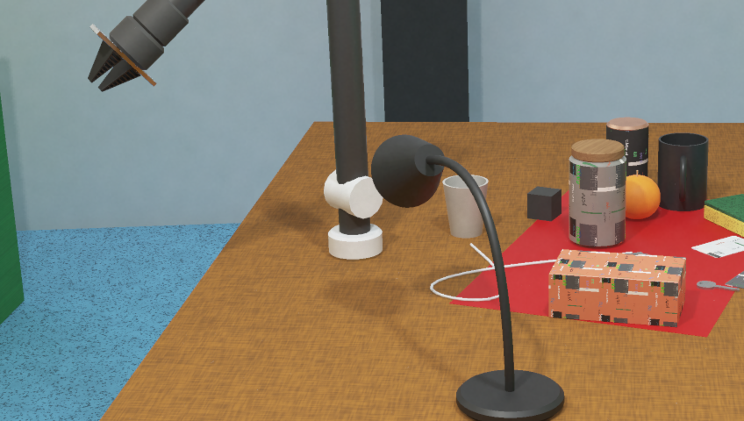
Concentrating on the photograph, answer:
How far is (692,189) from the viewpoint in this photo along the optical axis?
2.376m

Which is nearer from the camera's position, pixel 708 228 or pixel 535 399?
pixel 535 399

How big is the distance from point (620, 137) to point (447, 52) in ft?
6.243

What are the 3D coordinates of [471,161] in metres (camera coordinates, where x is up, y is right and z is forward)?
(0.085, 0.174, 2.687)

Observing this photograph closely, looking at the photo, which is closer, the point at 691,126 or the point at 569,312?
the point at 569,312

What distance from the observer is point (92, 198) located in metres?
4.732

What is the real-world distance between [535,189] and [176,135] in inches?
96.10

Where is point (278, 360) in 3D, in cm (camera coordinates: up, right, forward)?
(-18.5, -11.5, 190.4)

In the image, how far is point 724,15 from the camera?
14.925 ft

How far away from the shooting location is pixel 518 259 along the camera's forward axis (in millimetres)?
2212

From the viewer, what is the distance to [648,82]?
15.137 ft

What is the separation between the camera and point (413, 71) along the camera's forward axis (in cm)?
431.1

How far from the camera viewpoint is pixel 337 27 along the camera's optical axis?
7.015ft

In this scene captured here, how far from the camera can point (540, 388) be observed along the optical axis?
1.756 meters

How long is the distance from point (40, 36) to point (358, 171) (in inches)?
102.31

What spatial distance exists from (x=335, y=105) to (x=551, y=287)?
0.423 m

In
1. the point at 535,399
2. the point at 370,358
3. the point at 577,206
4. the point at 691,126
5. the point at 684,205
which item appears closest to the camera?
the point at 535,399

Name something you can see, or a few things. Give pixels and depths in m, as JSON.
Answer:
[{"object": "block", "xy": [544, 203], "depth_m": 2.362}, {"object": "box", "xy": [618, 288], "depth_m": 1.959}]
